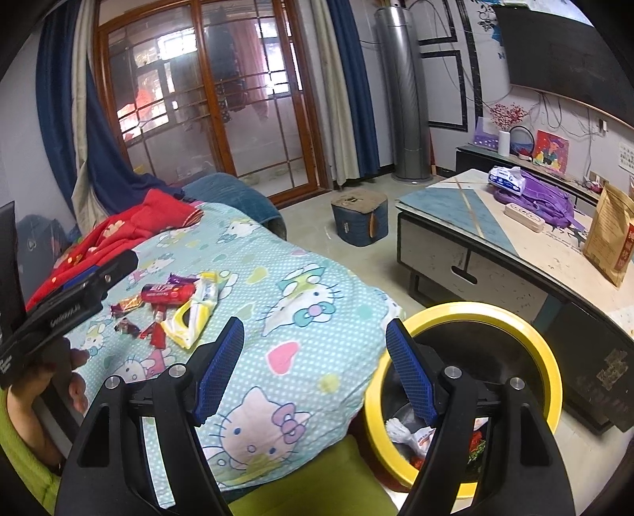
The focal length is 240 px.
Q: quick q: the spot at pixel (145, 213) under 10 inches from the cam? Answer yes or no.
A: No.
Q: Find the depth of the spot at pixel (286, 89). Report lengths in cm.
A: 172.3 centimeters.
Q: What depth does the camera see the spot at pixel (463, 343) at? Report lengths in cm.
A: 31.7 centimeters.
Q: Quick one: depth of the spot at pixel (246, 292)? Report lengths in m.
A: 0.331 meters.
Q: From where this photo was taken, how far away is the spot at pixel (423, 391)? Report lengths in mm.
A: 68 millimeters.
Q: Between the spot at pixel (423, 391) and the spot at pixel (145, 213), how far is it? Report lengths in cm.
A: 72.4 centimeters.
